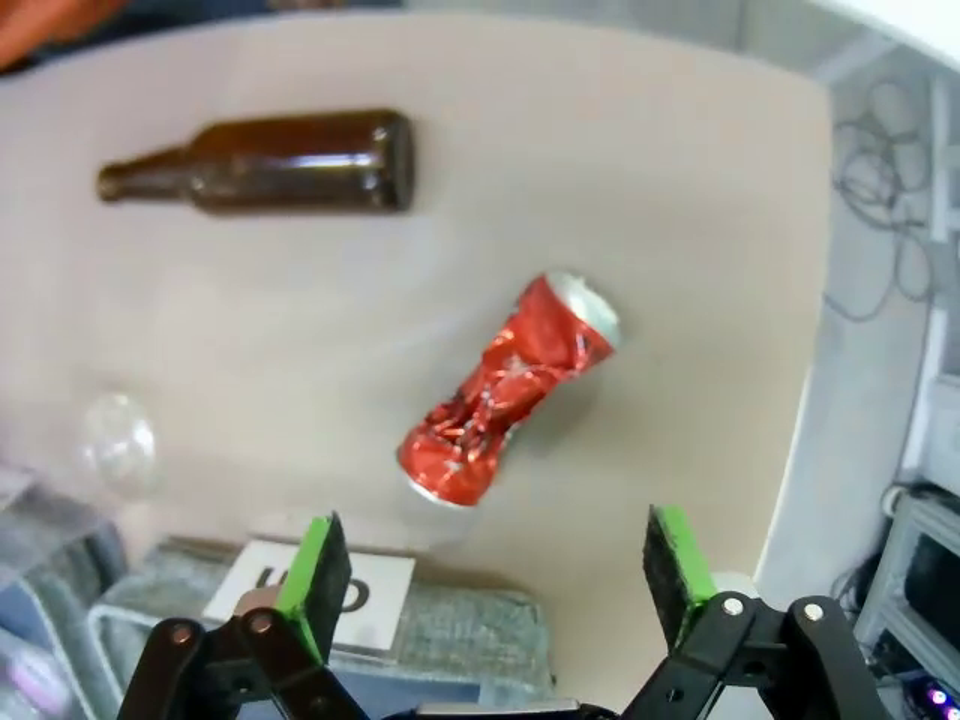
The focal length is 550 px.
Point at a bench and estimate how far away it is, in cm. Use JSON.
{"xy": [225, 330], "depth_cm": 30.5}
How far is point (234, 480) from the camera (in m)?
0.32
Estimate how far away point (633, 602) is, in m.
0.32
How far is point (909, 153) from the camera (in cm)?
99.3
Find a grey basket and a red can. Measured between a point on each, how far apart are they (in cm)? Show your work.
Grey basket: pixel (450, 639), depth ≈ 26.2 cm
Red can: pixel (506, 393), depth ≈ 25.3 cm
Difference across the image ≈ 13.2 cm
Depth difference = 26.2 − 25.3 = 0.9 cm
Straight-line distance = √(difference across the image² + depth difference²) = √(13.2² + 0.9²) = 13.2 cm
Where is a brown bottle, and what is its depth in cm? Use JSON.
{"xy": [263, 162], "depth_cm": 24.3}
